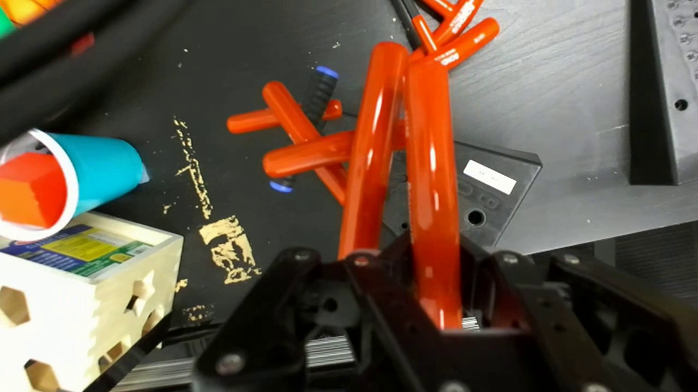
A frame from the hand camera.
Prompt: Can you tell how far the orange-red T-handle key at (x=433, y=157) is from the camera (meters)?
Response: about 0.146 meters

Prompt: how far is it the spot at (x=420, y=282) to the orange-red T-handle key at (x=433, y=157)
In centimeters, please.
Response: about 5.6 centimeters

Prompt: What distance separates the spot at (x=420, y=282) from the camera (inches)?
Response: about 4.2 inches

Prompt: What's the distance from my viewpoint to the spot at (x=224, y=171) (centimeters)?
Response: about 44.5 centimeters

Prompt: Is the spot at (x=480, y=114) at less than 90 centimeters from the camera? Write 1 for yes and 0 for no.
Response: 1

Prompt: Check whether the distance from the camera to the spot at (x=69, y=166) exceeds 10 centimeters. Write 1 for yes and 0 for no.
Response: 1

